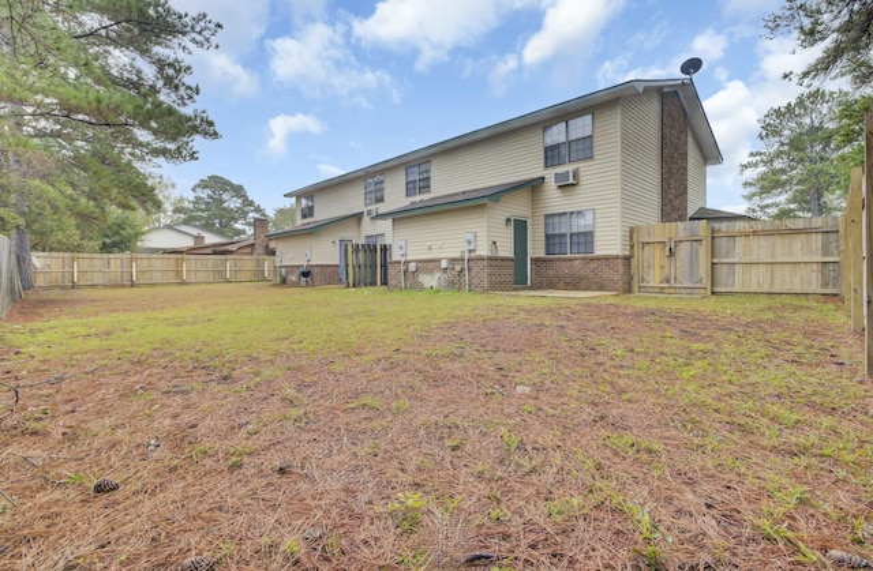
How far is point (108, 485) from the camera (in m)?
1.84
